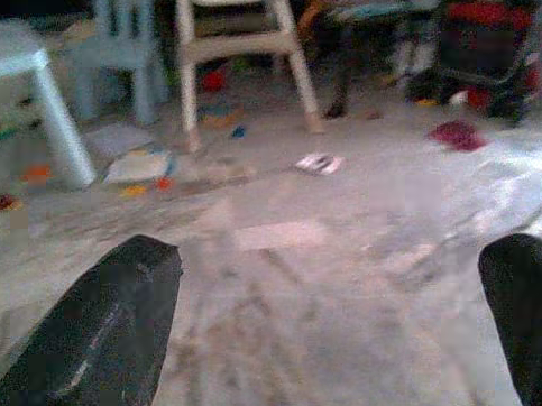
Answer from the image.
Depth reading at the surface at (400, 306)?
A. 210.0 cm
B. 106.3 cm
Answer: B
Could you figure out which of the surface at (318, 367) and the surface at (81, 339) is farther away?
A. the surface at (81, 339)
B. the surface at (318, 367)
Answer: B
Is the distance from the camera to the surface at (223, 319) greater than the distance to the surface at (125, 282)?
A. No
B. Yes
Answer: B
